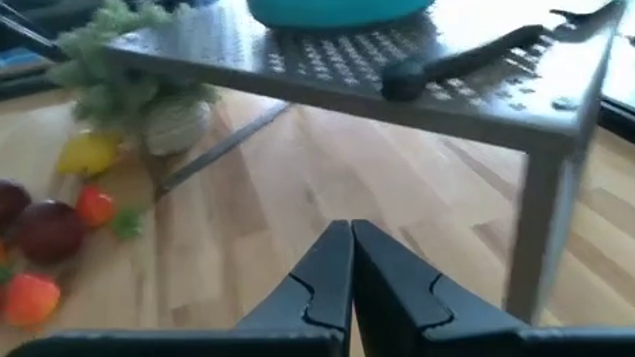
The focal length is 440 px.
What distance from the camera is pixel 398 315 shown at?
0.068 metres

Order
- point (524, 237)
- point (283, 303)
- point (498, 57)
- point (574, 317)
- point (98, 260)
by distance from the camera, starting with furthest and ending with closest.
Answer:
1. point (98, 260)
2. point (574, 317)
3. point (498, 57)
4. point (524, 237)
5. point (283, 303)

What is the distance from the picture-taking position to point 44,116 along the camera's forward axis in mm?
567

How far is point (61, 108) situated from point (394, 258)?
24.63 inches

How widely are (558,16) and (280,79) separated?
0.535 ft

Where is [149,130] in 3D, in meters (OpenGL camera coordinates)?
(-0.151, 0.043, -0.390)

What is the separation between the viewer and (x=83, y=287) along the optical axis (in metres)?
0.310

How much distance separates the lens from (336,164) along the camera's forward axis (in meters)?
0.403

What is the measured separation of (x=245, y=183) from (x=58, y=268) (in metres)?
0.159

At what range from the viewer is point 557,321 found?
0.249 meters

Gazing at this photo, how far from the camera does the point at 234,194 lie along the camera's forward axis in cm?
38.3

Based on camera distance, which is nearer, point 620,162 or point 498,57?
point 498,57

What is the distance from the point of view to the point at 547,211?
0.590 ft

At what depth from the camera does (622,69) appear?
7.725ft

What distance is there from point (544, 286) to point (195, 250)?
232mm

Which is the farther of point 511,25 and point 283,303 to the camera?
point 511,25

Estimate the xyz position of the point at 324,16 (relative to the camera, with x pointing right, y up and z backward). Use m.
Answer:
(0.004, 0.097, -0.259)

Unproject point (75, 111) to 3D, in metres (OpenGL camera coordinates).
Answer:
(-0.224, 0.062, -0.399)

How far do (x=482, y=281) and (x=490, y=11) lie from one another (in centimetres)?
17.4

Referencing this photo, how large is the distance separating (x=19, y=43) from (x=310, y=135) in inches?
19.06

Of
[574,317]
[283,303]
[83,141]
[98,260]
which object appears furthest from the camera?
[83,141]

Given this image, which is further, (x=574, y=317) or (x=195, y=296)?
(x=195, y=296)

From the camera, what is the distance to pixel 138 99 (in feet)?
1.176
